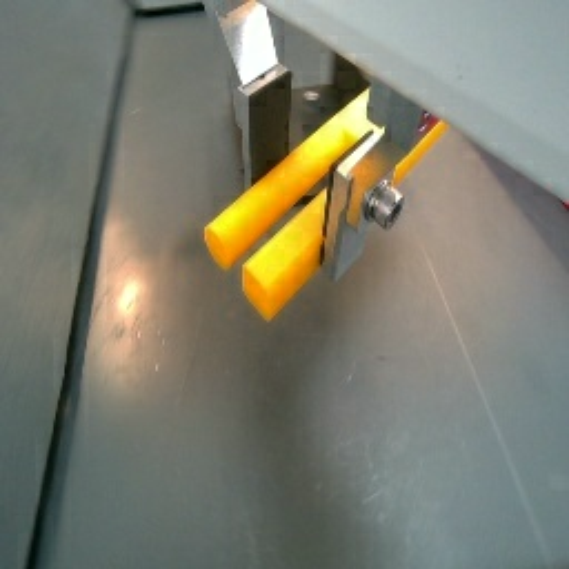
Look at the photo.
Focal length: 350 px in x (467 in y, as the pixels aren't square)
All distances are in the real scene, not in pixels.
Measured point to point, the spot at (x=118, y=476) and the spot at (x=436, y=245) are 243 millimeters apart.
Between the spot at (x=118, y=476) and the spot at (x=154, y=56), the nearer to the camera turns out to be the spot at (x=118, y=476).
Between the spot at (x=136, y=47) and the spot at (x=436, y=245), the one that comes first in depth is the spot at (x=436, y=245).
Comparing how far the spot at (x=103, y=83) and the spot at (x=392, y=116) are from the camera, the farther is the spot at (x=103, y=83).
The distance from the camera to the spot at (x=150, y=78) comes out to 380 millimeters.
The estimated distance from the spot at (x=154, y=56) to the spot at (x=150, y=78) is 37 millimeters.
